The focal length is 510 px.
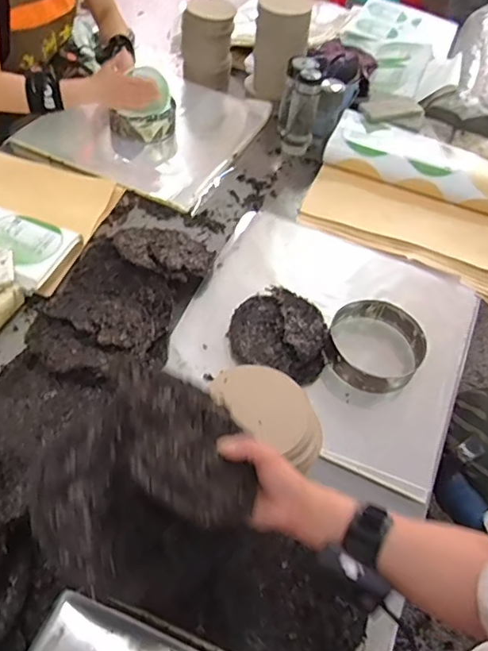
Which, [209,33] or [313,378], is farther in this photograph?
[209,33]

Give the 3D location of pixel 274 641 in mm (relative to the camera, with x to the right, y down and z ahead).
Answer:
(38, 396, 620)

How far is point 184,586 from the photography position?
2.103 ft

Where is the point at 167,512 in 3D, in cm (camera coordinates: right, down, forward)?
(-6.1, 14.9, 39.5)

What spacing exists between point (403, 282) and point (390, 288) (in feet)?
0.118

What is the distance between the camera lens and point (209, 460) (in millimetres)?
483

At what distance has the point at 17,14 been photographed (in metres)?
1.139

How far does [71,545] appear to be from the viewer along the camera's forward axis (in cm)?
44.4

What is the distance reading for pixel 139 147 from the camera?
4.172 ft

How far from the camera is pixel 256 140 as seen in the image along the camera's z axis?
135.5 centimetres

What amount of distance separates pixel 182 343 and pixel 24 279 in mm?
313

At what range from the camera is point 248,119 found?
1.435 meters

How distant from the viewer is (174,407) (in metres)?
0.508

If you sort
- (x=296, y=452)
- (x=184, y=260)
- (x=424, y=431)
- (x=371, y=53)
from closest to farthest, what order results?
(x=296, y=452) < (x=424, y=431) < (x=184, y=260) < (x=371, y=53)

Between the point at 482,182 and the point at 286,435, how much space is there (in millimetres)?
931

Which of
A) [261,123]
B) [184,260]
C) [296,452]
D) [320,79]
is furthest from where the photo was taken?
[261,123]

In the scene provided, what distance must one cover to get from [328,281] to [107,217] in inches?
19.63

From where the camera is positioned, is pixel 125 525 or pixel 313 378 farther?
pixel 313 378

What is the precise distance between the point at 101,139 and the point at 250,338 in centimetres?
93.7

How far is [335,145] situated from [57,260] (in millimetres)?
747

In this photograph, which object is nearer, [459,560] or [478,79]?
[459,560]

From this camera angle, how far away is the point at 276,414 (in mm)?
675

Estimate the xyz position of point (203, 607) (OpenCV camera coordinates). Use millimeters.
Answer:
(-52, 364, 633)
